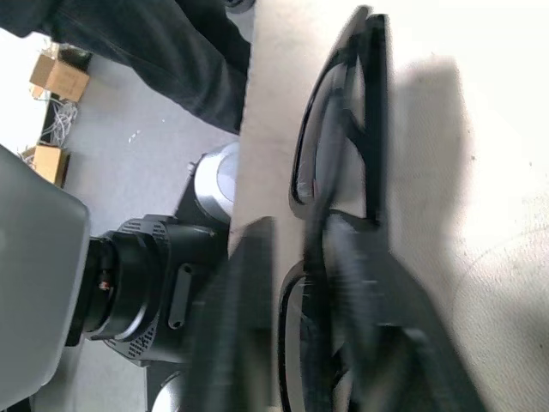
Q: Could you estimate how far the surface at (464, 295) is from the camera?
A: 10.7 cm
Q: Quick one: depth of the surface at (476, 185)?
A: 11.4 cm
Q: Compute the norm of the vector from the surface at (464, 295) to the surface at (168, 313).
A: 20.2 cm
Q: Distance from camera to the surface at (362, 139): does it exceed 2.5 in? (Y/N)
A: Y
